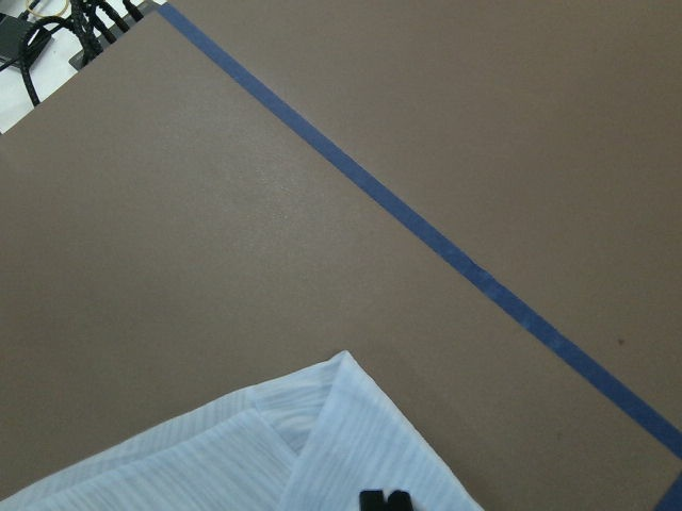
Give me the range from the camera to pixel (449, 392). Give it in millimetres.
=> ~238mm.
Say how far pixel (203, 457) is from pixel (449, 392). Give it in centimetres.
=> ~12.3cm.
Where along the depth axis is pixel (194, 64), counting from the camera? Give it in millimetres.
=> ~317mm.
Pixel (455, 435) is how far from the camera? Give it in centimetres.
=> ~23.2cm.
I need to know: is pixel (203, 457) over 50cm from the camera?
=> No.
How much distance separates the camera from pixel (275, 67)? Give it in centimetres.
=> ~31.1cm.
